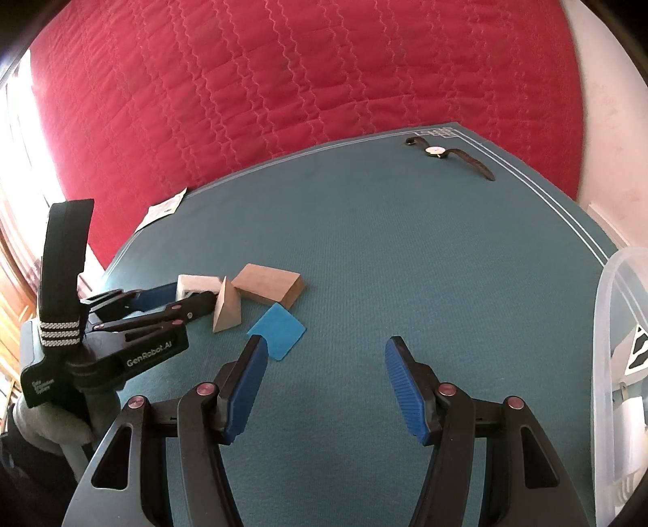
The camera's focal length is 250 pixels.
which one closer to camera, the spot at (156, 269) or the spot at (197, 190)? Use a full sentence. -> Of the spot at (156, 269) and the spot at (197, 190), the one in front from the camera's view is the spot at (156, 269).
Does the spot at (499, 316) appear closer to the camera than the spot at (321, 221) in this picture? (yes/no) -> yes
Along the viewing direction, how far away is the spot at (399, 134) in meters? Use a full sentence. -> From the lens, the spot at (399, 134) is about 0.403 m away.
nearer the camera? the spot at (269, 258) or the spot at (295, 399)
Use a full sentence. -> Of the spot at (295, 399) and the spot at (269, 258), the one nearer the lens is the spot at (295, 399).
